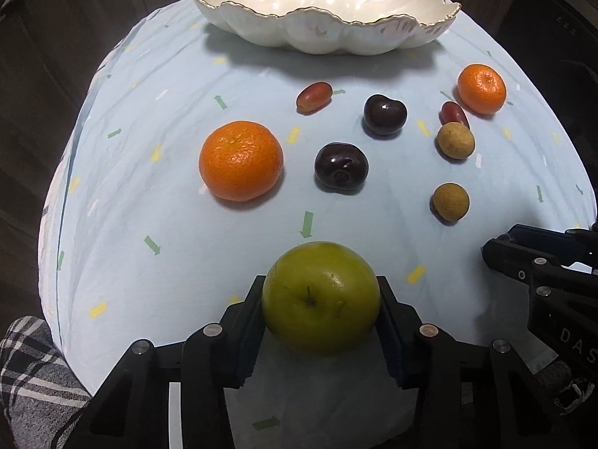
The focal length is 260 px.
### Using top-left origin pixel coordinates, which of the mandarin at (241, 161) or the green apple has the maximum vertical coordinate?
the green apple

### Using screen coordinates where y increases downward, is the dy needed to move a cursor from the green apple to the mandarin at (241, 161) positive or negative?
negative

